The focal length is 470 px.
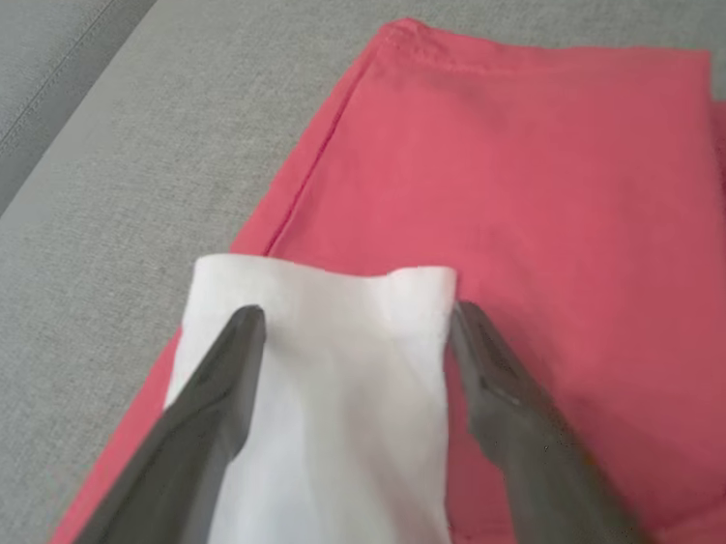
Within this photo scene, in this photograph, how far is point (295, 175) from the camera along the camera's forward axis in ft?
0.51

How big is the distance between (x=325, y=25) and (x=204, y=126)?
0.07 metres

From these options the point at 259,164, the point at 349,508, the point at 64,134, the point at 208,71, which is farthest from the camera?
the point at 64,134

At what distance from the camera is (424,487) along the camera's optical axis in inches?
3.86

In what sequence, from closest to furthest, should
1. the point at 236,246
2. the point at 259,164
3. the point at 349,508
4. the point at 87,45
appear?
1. the point at 349,508
2. the point at 236,246
3. the point at 259,164
4. the point at 87,45

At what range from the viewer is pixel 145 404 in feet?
0.46

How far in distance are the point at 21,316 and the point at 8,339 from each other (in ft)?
0.04

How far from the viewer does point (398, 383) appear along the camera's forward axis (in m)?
0.11

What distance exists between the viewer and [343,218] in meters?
0.14

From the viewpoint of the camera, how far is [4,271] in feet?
0.74

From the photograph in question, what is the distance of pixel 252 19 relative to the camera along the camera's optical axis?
9.37 inches

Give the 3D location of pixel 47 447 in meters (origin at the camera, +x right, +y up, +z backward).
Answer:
(-0.108, -0.060, -0.156)

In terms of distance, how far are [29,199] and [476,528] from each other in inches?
10.97

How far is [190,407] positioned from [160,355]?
89 mm

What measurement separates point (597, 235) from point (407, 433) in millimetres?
59

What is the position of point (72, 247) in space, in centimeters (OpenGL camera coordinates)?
(-12.9, 1.1, -20.5)

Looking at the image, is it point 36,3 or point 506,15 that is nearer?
point 506,15

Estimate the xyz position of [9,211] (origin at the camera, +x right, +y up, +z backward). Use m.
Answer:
(-0.205, 0.035, -0.264)

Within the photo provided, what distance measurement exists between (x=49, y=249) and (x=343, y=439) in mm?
188

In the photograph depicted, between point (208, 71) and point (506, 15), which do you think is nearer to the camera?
point (506, 15)

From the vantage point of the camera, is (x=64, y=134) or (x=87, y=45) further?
(x=87, y=45)

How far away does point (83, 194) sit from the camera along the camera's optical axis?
0.735ft

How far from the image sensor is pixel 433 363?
10.5cm
